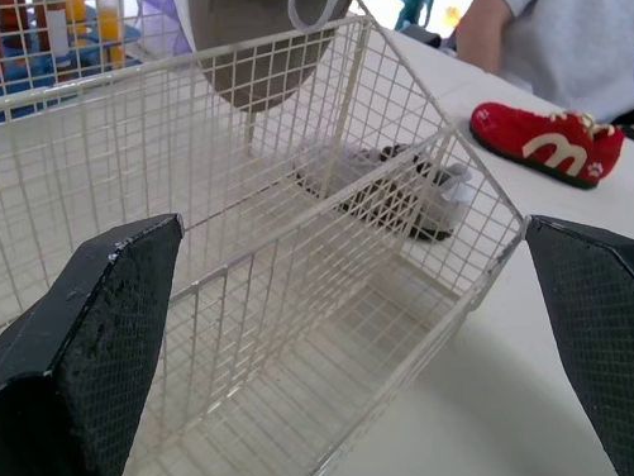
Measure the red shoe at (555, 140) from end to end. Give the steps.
Physical size ~ 15.7 cm
Edge pixels: (477, 108), (614, 164)
Size in pixels = sqrt((614 - 477)**2 + (164 - 108)**2) = 148 px
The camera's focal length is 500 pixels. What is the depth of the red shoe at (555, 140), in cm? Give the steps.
Depth = focal length * physical size / size in pixels = 500 * 15.7 / 148 = 53.0 cm
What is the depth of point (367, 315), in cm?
34.8
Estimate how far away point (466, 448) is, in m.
0.28
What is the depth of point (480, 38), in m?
0.93
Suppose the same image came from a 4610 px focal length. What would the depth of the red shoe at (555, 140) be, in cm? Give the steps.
Depth = focal length * physical size / size in pixels = 4610 * 15.7 / 148 = 489.0 cm
